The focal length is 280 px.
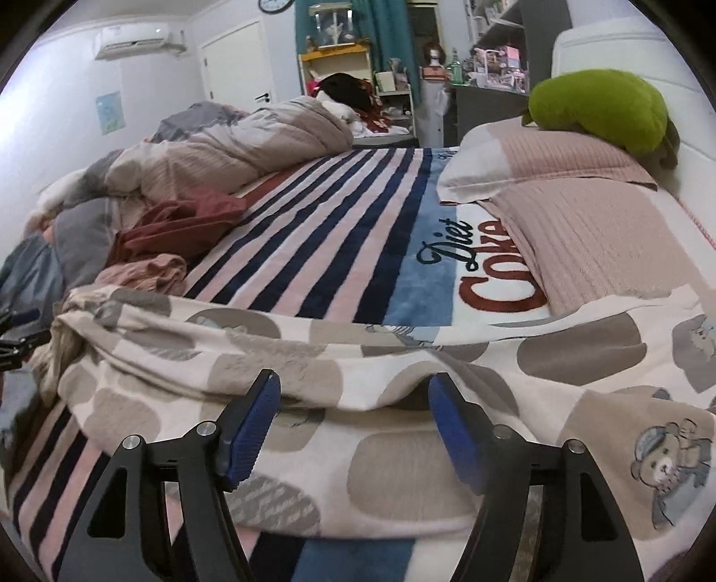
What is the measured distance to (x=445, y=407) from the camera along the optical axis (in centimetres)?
9.2

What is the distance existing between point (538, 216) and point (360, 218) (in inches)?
11.57

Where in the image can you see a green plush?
(599,111)

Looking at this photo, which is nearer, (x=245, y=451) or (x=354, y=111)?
(x=245, y=451)

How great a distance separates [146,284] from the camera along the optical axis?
29.1 cm

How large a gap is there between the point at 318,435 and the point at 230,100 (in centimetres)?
357.8

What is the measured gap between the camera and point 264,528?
12.3 centimetres

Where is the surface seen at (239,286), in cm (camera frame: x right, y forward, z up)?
(-15.4, 35.7, 2.5)

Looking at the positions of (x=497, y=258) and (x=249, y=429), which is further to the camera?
(x=497, y=258)

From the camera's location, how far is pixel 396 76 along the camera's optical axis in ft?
5.809

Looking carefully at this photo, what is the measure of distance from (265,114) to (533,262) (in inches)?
35.32

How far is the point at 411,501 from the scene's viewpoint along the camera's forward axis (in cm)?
12.6

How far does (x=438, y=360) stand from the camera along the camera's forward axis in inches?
6.35

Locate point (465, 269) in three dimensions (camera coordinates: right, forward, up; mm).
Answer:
(140, 317, 44)

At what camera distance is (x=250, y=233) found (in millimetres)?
486

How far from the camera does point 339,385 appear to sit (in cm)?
18.9

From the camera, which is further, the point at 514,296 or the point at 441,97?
the point at 441,97

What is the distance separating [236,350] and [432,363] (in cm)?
17.8
